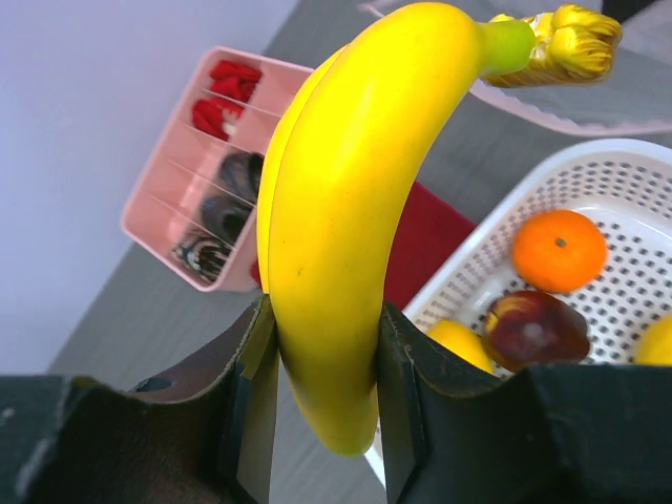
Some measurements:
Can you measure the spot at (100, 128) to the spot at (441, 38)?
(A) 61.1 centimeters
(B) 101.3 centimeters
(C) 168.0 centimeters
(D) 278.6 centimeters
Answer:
A
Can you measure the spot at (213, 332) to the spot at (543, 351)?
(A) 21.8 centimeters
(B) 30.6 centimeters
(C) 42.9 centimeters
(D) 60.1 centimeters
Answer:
C
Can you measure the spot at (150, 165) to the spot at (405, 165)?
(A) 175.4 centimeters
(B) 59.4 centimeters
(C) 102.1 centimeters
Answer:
B
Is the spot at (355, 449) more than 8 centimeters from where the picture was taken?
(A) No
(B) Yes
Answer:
B
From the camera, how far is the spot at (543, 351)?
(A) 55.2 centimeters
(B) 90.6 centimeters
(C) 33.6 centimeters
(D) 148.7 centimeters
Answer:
C
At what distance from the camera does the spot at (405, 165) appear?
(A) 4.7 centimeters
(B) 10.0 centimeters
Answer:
B
